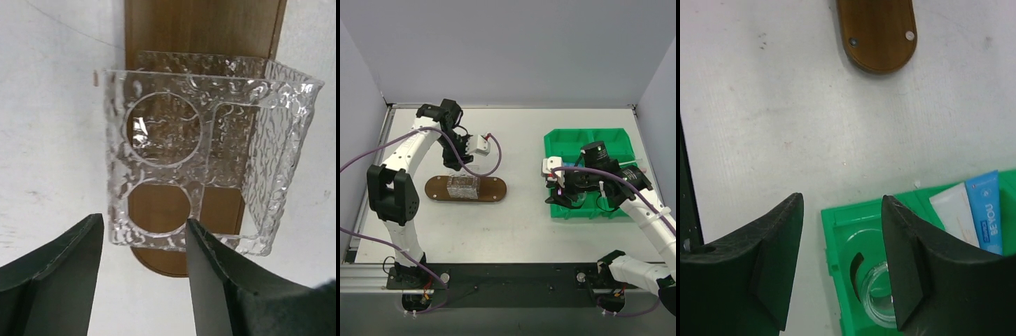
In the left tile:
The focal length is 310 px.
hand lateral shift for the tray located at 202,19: Right 3.5 cm
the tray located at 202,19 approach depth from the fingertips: 12.7 cm
